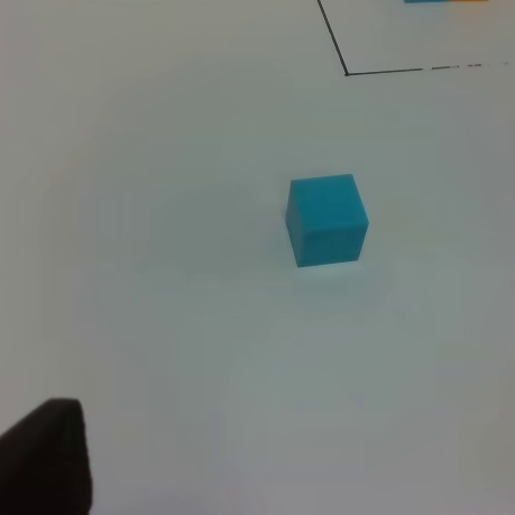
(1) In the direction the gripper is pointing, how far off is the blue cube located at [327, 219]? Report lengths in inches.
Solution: Still 10 in.
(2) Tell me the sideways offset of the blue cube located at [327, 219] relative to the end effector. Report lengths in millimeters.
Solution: Looks like 13 mm right.
